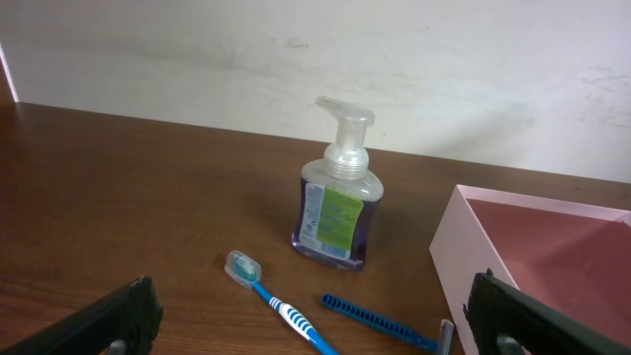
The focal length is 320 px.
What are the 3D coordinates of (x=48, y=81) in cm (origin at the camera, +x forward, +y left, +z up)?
(58.7, 49.0, 17.6)

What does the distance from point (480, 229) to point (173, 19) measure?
54.9 cm

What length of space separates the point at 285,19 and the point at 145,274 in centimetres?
43.2

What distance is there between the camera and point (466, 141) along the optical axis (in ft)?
2.055

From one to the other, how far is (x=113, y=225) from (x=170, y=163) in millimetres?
152

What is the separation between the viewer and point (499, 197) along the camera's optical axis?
0.341 metres

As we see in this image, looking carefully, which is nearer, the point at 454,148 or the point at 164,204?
the point at 164,204

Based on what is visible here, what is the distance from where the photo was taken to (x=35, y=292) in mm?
270

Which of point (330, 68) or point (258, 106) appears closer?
point (330, 68)

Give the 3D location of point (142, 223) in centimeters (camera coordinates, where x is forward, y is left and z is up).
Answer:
(36.1, 19.5, -5.3)

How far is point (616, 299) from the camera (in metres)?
0.335

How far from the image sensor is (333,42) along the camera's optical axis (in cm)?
54.2

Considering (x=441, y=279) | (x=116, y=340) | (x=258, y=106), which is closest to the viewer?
(x=116, y=340)

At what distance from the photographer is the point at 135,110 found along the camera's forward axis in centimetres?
61.0

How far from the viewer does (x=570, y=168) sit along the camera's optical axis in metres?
0.651

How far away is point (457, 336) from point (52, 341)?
0.307 m

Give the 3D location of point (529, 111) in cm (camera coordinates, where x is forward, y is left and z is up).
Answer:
(59.2, -39.9, 12.4)

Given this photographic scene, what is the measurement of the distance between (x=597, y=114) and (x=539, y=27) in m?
0.216

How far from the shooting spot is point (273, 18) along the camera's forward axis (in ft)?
1.725

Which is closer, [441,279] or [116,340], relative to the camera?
[116,340]

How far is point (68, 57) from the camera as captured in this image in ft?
1.852

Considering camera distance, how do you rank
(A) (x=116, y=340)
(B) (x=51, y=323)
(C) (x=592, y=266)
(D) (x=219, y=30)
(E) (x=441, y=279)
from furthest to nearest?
(D) (x=219, y=30) > (C) (x=592, y=266) > (E) (x=441, y=279) > (B) (x=51, y=323) > (A) (x=116, y=340)

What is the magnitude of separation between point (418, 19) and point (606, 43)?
12.63 inches
